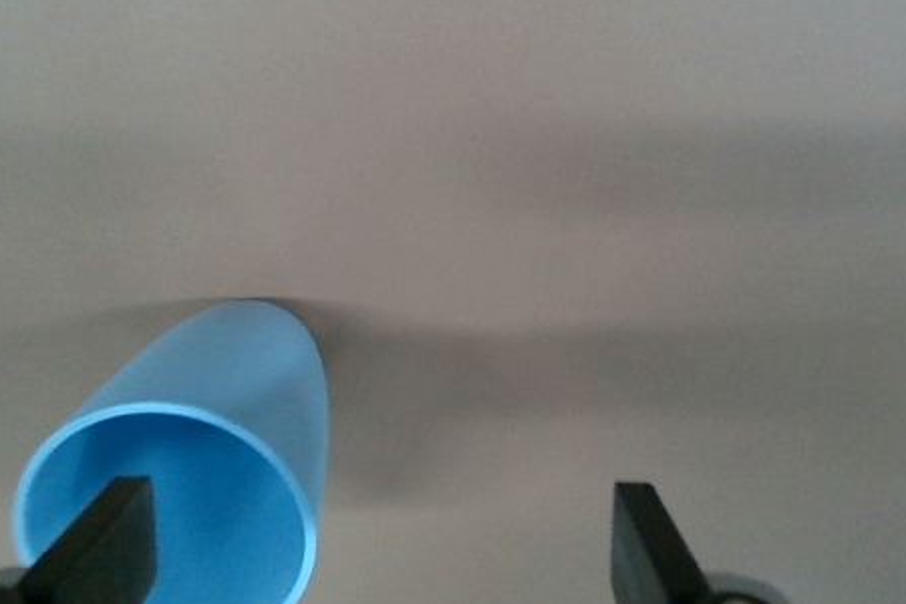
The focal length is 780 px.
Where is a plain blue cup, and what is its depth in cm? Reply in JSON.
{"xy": [216, 413], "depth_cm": 20.0}
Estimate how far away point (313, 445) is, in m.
0.23
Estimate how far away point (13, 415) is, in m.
0.31
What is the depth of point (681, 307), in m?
0.30
